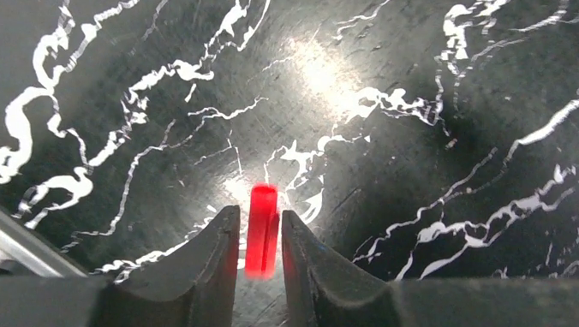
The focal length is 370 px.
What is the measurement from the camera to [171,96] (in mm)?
213

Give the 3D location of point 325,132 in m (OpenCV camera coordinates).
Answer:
(0.022, -0.019, 0.232)

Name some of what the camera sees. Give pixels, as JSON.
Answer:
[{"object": "red cap", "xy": [262, 237]}]

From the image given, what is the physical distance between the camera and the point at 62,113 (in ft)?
0.676

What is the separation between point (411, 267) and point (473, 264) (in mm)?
47

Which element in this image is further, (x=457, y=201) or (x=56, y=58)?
(x=457, y=201)

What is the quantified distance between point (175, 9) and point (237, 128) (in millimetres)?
74

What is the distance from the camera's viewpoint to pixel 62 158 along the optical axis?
0.699 feet

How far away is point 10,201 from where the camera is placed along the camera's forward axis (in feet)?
0.706

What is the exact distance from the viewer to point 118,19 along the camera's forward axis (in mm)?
198

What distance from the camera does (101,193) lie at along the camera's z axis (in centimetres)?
22.2

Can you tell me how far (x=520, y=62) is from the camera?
0.782 feet

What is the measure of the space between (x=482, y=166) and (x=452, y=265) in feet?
0.247

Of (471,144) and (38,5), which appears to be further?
(471,144)

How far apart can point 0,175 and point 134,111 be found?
0.092 m

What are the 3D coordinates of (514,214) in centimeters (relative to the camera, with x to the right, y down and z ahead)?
(15.8, 3.6, 26.9)

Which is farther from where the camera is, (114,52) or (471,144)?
(471,144)

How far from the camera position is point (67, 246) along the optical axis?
0.228 metres
